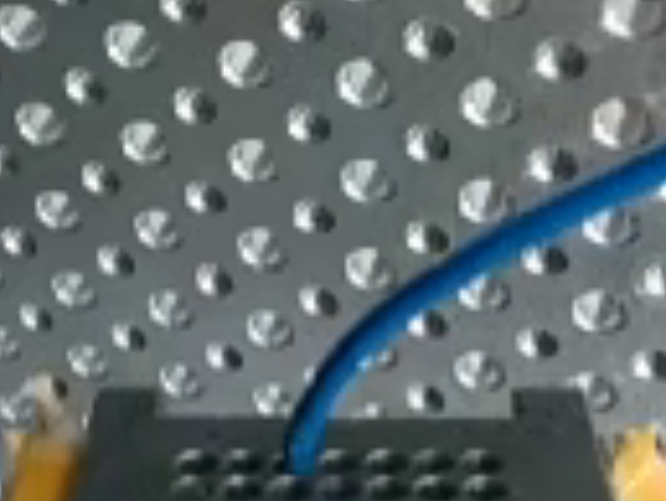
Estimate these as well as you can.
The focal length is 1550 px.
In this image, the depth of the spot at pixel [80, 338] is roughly 12.1 inches.
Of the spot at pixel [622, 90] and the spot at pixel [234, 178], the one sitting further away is the spot at pixel [234, 178].
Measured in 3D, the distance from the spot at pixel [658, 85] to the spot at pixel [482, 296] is 2.2 inches.
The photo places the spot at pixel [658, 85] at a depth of 9.0 inches.
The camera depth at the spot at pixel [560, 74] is 9.2 inches.
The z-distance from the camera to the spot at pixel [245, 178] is 10.4 inches.
